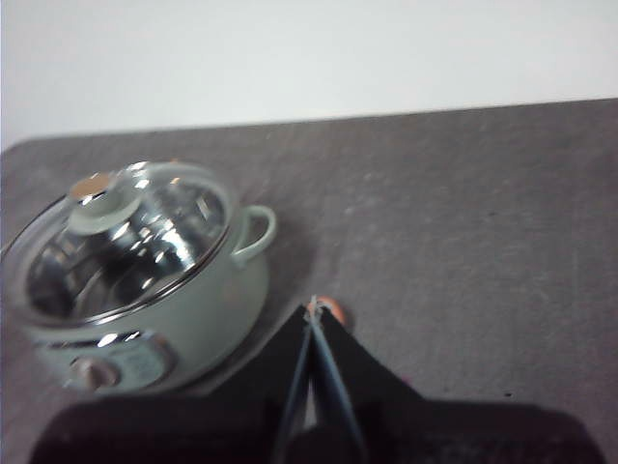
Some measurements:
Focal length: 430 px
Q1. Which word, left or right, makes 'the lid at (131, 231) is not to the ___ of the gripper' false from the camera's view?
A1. Left

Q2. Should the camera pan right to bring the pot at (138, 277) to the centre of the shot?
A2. No

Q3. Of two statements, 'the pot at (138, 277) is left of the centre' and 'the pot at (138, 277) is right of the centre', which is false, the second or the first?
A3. The second

